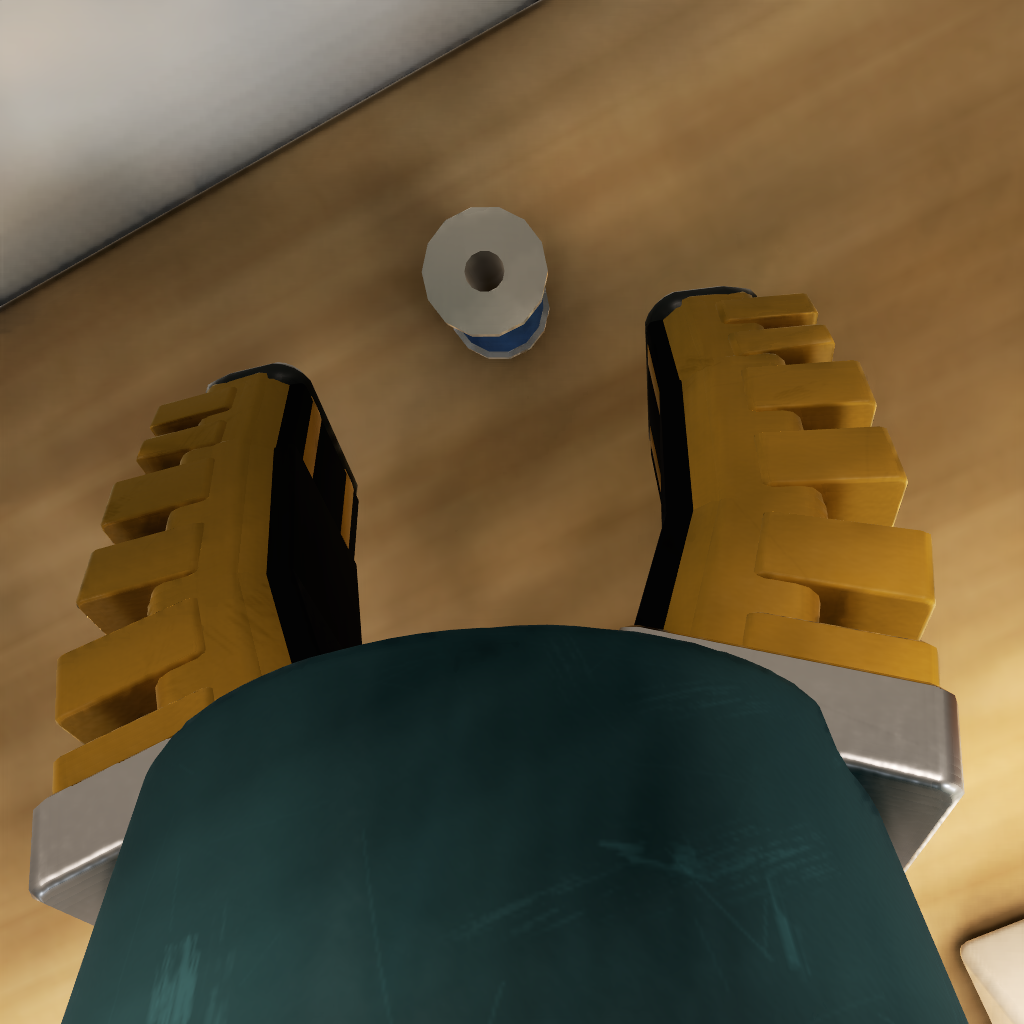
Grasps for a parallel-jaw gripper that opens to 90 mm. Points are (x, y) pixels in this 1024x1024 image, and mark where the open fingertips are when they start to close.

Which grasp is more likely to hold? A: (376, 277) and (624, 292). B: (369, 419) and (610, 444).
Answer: A

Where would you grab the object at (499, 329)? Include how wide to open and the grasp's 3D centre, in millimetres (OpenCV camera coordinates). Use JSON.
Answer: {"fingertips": [[410, 338], [585, 263]], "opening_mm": 50, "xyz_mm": [-4, -56, 180]}

